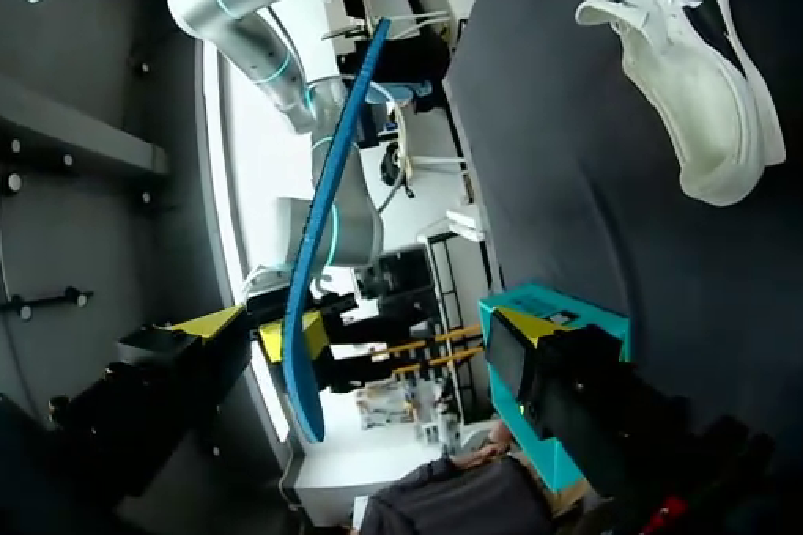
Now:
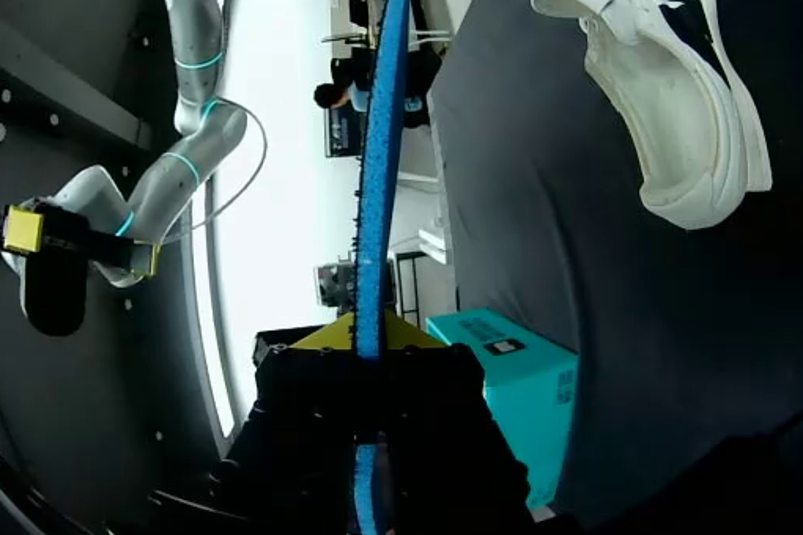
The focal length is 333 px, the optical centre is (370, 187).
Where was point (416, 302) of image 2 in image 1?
[453, 283]
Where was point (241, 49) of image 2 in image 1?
hidden
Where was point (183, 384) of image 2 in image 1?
[234, 397]
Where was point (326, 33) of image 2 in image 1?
[325, 30]
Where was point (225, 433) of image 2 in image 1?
[281, 438]
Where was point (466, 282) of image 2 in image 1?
[509, 261]
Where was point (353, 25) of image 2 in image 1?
[350, 19]
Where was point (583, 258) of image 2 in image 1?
[624, 231]
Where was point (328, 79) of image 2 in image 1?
[336, 76]
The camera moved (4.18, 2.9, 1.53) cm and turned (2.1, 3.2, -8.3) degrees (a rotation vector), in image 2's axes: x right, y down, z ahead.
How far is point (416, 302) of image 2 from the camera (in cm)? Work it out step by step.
In image 1: (453, 283)
Lens distortion: small
Without the rotation = (453, 283) rotated by (-2.1, -3.2, 8.3) degrees = (419, 305)
Disparity in x = 419 - 416 = 3 px, too small to triangulate
Depth by eye ≈ 313.1 cm
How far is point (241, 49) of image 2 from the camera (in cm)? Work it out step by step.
In image 1: hidden, so can't triangulate
Depth by eye ≈ 341.4 cm
